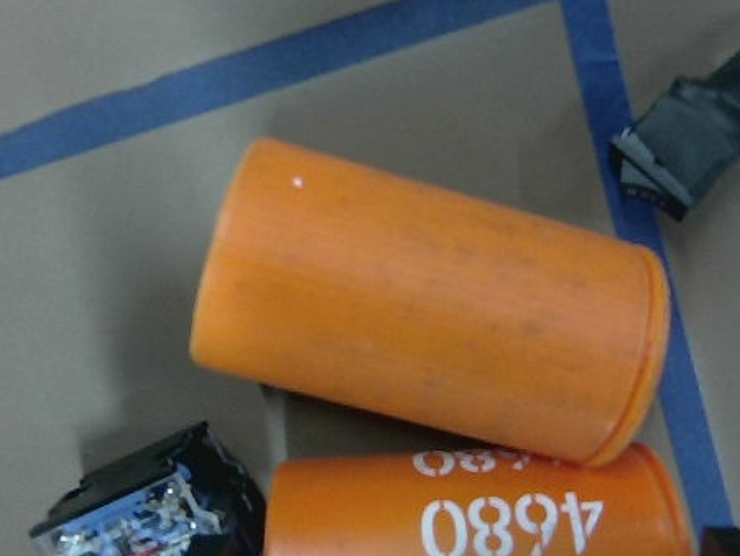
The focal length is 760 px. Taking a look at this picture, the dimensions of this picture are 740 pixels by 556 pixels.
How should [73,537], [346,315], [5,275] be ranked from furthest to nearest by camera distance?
[5,275] > [73,537] > [346,315]

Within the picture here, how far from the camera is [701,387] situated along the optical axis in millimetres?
181

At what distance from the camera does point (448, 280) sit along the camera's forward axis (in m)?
0.132

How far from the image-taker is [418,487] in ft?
0.479

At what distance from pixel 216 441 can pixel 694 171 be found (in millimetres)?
121

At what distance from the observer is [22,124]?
0.553 feet

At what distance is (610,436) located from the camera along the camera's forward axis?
0.446ft

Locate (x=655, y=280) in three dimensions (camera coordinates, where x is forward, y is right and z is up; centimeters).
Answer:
(13.7, 5.2, 0.0)

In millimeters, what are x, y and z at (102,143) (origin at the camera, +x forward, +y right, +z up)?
(169, -58, 29)

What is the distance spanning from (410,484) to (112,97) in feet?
0.339

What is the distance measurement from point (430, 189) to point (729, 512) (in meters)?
0.118

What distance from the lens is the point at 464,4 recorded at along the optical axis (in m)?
0.164

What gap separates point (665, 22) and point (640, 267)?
6.2 cm

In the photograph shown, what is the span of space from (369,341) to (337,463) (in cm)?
3.4

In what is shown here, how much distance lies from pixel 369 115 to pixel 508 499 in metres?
0.086

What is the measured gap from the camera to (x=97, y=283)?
0.175m

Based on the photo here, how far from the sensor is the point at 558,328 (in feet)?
0.436

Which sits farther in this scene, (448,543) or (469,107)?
(469,107)

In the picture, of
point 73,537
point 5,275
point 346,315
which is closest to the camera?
point 346,315

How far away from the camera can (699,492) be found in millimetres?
186

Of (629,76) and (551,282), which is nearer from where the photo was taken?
(551,282)

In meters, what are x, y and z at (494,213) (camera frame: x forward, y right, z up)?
(0.140, 0.023, 0.012)

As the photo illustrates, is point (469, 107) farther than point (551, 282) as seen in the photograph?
Yes
